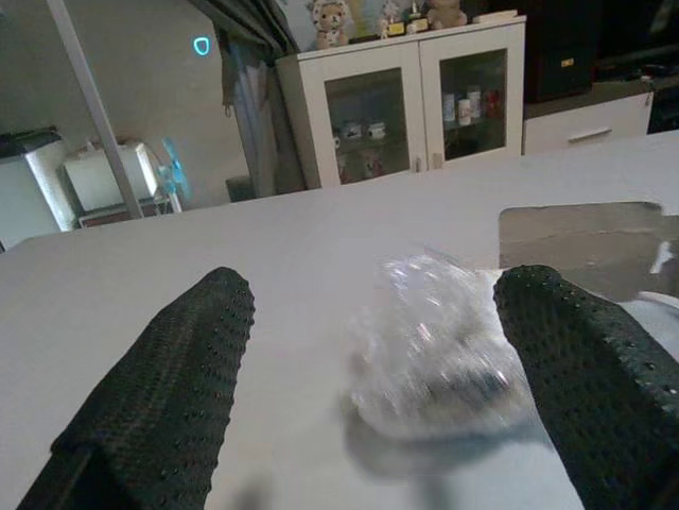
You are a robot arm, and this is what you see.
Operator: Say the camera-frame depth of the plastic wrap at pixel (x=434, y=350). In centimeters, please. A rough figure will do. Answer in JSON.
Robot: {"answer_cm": 15}
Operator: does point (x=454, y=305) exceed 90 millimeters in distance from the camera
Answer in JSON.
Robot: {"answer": true}
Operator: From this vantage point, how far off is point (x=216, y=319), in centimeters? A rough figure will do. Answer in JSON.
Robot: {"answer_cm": 8}
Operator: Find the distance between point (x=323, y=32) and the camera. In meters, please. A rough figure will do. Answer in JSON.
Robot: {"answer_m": 1.28}
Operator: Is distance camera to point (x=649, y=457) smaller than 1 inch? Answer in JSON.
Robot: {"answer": false}
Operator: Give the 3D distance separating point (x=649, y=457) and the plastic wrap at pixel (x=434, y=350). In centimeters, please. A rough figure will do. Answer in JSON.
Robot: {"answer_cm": 10}
